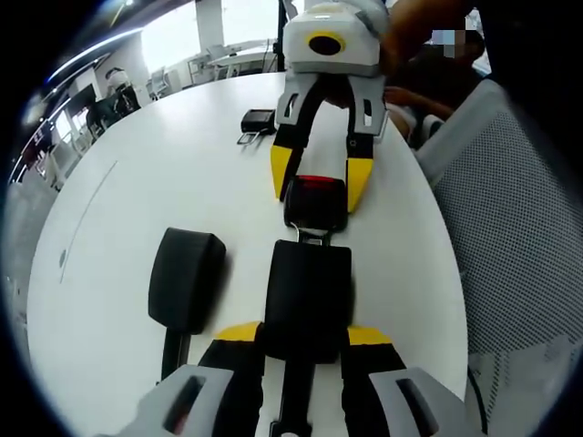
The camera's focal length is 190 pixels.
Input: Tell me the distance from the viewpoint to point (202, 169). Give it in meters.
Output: 0.201
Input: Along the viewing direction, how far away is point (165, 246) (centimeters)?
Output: 11.7
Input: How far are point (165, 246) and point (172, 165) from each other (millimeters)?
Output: 159
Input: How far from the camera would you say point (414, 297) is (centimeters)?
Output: 13.0
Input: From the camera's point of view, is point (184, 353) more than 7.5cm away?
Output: Yes
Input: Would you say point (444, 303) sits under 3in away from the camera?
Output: No
